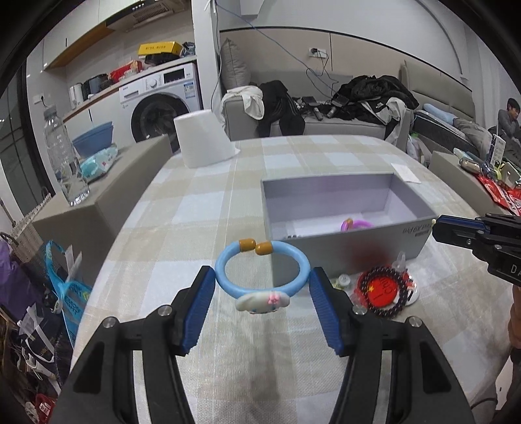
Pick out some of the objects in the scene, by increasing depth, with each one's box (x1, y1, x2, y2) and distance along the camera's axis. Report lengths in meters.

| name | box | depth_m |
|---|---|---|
| black beaded bracelet | [360, 266, 408, 318] | 0.165 |
| purple bracelet | [341, 218, 373, 232] | 0.222 |
| gray box | [261, 173, 437, 286] | 0.252 |
| white paper roll | [174, 110, 239, 168] | 0.397 |
| white washing machine | [114, 63, 202, 153] | 1.028 |
| gray pillow | [220, 38, 251, 90] | 1.110 |

